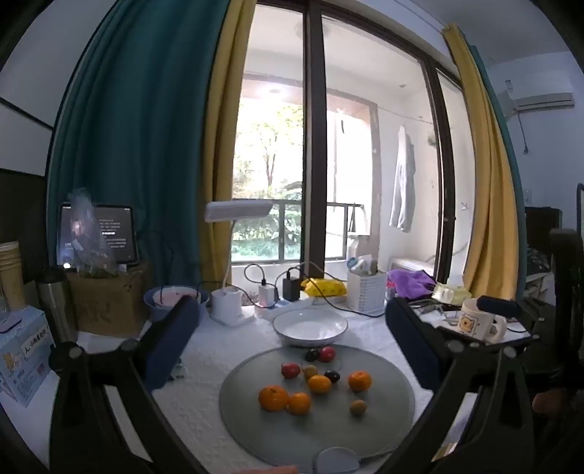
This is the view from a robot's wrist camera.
From where this photo was taken, how far away is point (354,79)? A rough figure will do. Reply in plain English.
Answer:
Roughly 894 mm.
Tell me which of point (480,264) and point (263,85) is more distant from the lens. Reply in plain English.
Answer:
Point (480,264) is farther.
Please report the distance between the lens and point (345,392). A rough figure will do. Reply in plain English.
Answer:
About 290 mm.
Camera distance of point (396,61)? A rough figure will do. Reply in plain English.
Answer:
Somewhere near 951 mm.
